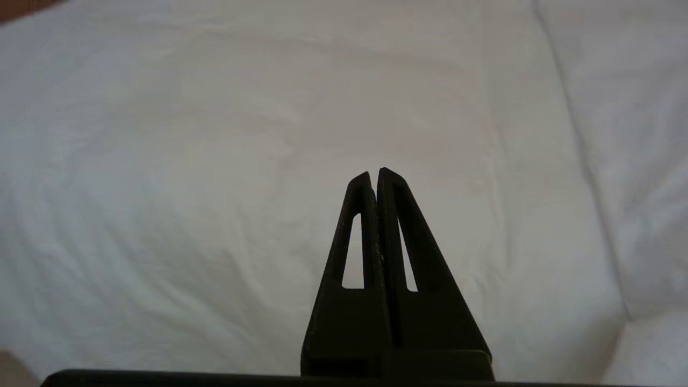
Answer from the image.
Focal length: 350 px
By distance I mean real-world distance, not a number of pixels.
Measure how far the spot at (89, 184) and the spot at (552, 333) are from each other.
Answer:
24.2 in
Measure how far the spot at (224, 298) and the duvet located at (214, 160) are from each other.
Answer:
7.4 in
Measure how far the spot at (80, 147) and the spot at (60, 183) are from each other.
Answer:
2.4 in
Measure how far the spot at (188, 274) and the spot at (21, 260) are from each other.
Answer:
9.9 in
Can you tell how far the duvet located at (214, 160) is from the camera?
Answer:
19.4 in
